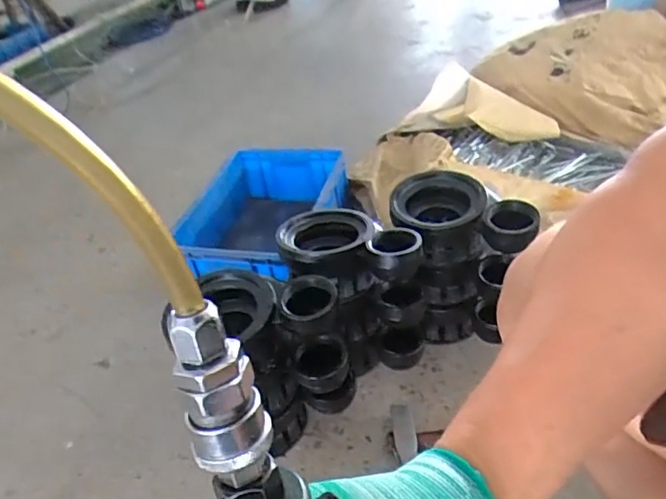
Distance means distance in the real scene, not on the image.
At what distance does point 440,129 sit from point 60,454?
1039mm

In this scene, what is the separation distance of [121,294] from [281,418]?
0.562 meters

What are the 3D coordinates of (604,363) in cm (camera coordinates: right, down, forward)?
(13.5, 5.7, 26.3)

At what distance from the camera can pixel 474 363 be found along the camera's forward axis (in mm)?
896

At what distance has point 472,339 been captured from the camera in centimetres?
92.0

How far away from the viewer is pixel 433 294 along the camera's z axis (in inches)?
33.47

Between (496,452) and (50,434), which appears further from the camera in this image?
(50,434)

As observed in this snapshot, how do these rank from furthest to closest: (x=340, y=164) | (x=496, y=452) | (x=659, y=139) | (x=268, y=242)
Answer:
1. (x=268, y=242)
2. (x=340, y=164)
3. (x=659, y=139)
4. (x=496, y=452)

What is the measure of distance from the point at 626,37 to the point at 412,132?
1.653ft

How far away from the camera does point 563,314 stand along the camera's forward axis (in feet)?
0.946

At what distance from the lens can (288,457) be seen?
0.795m

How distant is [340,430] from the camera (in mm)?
825

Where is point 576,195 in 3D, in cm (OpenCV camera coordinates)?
(49.4, -11.1, 107.9)

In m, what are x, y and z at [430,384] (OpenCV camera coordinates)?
(0.159, 0.222, 0.869)

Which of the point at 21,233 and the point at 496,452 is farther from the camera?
the point at 21,233

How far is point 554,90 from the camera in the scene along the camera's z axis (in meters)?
1.279

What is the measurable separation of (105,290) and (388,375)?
25.75 inches

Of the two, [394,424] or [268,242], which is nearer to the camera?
[394,424]

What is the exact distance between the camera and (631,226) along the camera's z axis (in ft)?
0.987

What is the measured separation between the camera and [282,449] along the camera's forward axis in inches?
31.17

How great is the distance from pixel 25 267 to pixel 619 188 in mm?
1301

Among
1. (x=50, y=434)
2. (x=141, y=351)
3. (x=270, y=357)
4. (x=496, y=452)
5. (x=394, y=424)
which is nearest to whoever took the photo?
(x=496, y=452)

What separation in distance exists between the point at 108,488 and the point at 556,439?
2.512 feet
